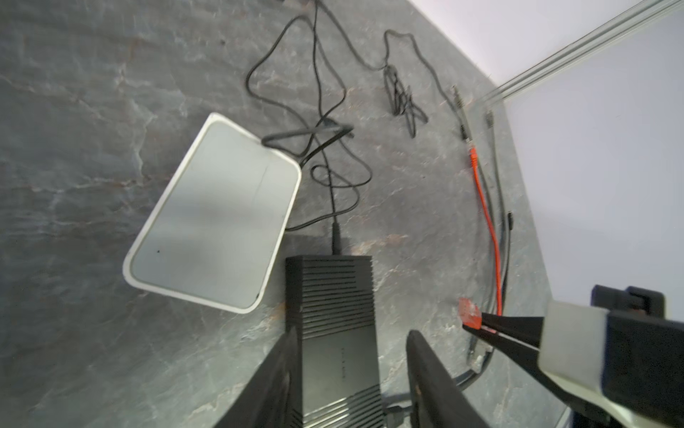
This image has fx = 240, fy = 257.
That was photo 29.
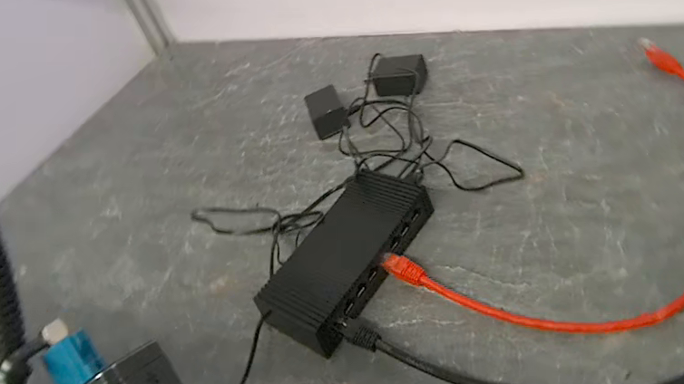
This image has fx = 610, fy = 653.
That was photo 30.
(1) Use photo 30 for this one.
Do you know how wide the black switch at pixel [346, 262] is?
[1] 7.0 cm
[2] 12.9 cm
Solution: 1
